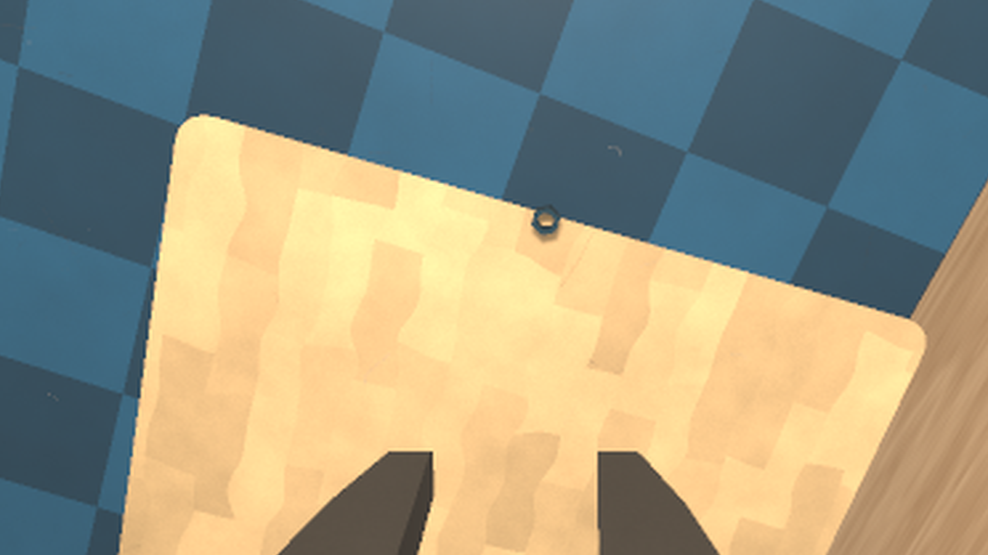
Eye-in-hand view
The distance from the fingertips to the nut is 0.158 m.
